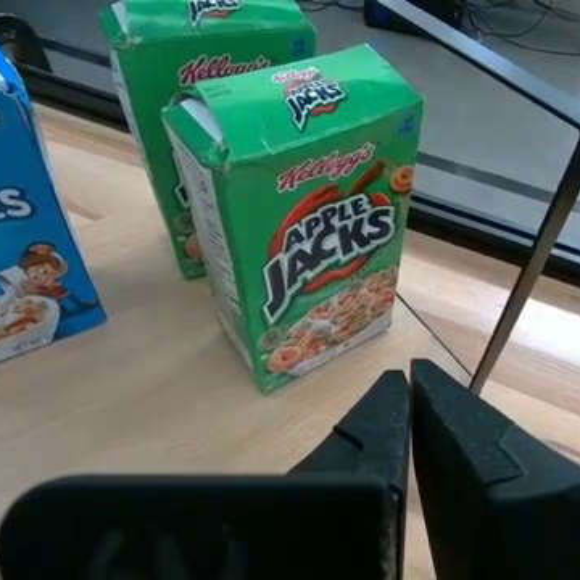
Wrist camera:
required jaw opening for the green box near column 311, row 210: 7.7 cm
